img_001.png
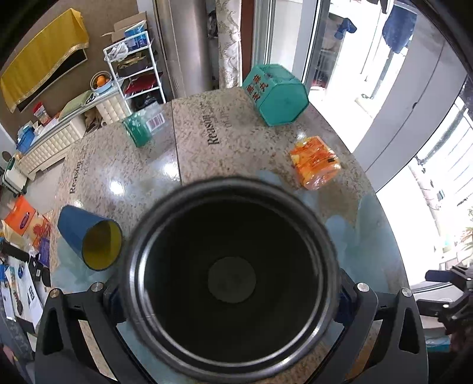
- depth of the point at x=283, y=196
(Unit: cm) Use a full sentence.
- Looking through the camera, the point at x=283, y=196 is about 7.1 centimetres away.
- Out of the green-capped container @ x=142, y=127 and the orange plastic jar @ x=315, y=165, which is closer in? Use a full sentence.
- Comparing how far the green-capped container @ x=142, y=127 and the orange plastic jar @ x=315, y=165 are from the camera, the nearer is the orange plastic jar.
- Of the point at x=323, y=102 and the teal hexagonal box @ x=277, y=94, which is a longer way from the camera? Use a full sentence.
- Between the teal hexagonal box @ x=277, y=94 and the point at x=323, y=102, the one that lies farther from the camera is the point at x=323, y=102.
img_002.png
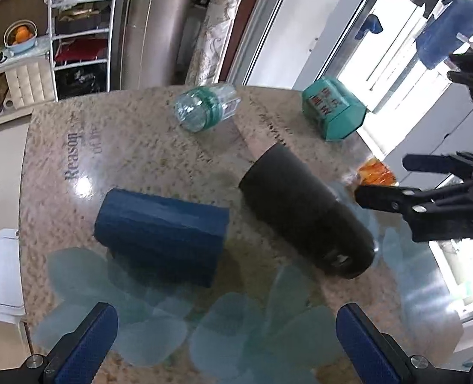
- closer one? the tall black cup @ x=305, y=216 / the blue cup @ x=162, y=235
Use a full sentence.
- In the depth comparison of the tall black cup @ x=305, y=216 and the blue cup @ x=162, y=235, the closer one is the blue cup.
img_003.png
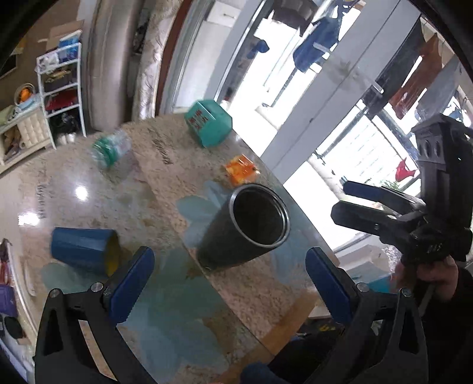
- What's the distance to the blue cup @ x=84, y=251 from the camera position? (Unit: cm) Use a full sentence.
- Measured from the camera, the blue cup @ x=84, y=251 is 17.5 centimetres away.
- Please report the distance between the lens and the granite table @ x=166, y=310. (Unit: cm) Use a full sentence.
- The depth of the granite table @ x=166, y=310 is 23.5 centimetres.
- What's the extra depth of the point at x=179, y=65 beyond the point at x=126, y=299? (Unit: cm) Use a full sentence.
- From the viewpoint, the point at x=179, y=65 is farther than the point at x=126, y=299 by approximately 104.7 centimetres.
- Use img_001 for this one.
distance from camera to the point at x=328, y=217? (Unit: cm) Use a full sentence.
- Looking through the camera, the point at x=328, y=217 is about 24.8 centimetres away.
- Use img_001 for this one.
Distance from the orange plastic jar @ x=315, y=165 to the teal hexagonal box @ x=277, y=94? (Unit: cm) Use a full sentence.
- In the real scene, the teal hexagonal box @ x=277, y=94 and the orange plastic jar @ x=315, y=165 are separated by 14.2 centimetres, point to point.
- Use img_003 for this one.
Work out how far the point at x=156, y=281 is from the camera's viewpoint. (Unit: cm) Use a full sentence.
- The camera depth at the point at x=156, y=281 is 25.6 centimetres.
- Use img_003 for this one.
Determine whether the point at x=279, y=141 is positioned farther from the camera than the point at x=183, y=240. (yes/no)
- Yes.
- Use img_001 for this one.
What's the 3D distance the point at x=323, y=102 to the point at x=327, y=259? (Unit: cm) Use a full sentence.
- distance from the point at x=323, y=102 to the point at x=327, y=259 is roughly 198.6 centimetres
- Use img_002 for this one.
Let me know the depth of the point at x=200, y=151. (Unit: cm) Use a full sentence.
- The estimated depth of the point at x=200, y=151 from the camera is 36.9 centimetres.
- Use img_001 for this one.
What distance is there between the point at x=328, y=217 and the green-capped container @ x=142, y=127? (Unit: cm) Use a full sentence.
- The green-capped container @ x=142, y=127 lies at a distance from the point at x=328, y=217 of about 34.0 centimetres.
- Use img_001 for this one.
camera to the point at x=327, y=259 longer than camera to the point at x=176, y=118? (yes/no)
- No.
